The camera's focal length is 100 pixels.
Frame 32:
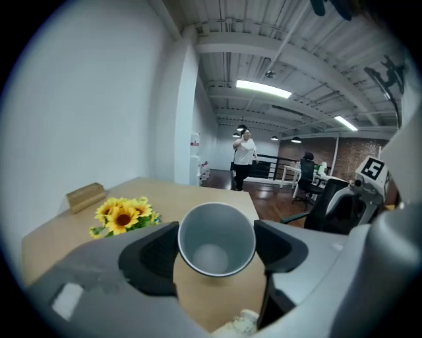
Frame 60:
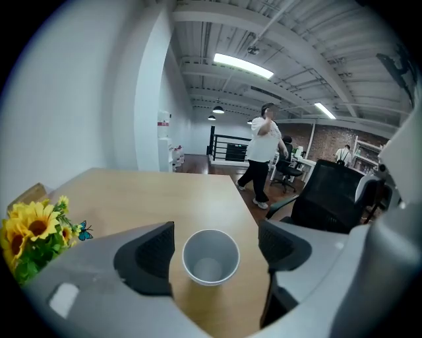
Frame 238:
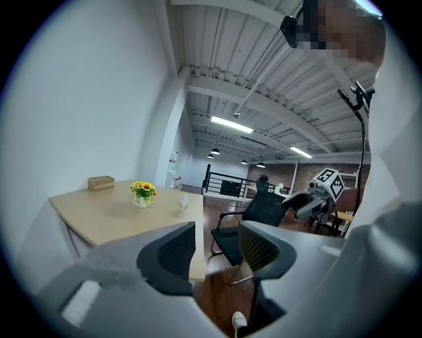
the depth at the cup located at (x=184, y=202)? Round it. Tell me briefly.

The depth is 0.7 m.

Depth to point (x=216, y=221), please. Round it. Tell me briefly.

Point (x=216, y=221) sits about 2.0 m away.

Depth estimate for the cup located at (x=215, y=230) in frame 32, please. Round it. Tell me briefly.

That's 0.1 m.

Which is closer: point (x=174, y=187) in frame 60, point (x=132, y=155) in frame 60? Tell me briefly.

Going with point (x=174, y=187) in frame 60.

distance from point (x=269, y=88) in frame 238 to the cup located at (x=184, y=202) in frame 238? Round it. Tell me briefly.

My estimate is 2.5 m.

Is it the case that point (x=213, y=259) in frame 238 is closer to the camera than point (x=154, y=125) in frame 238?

Yes

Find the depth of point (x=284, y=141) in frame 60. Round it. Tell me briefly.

It's 1.9 m away.

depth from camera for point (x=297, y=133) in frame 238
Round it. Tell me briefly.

Around 2.7 m.

